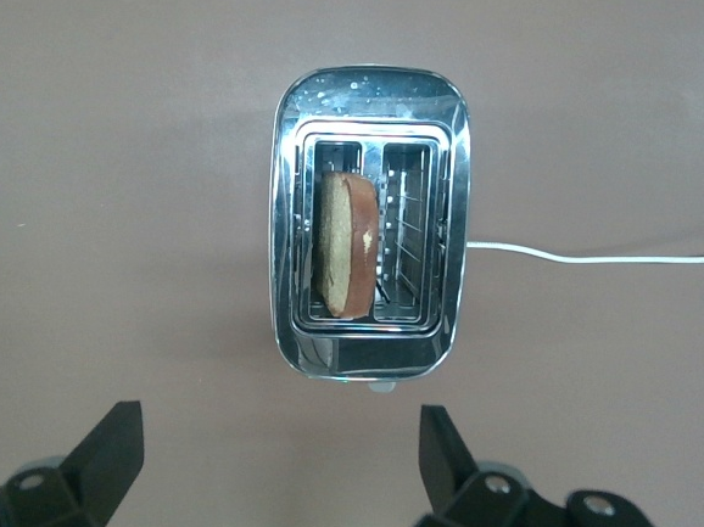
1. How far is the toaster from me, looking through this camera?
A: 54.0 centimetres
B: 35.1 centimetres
B
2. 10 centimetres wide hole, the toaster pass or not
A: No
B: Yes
A
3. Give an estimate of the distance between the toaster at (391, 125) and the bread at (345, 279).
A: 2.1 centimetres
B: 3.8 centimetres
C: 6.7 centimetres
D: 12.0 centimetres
D
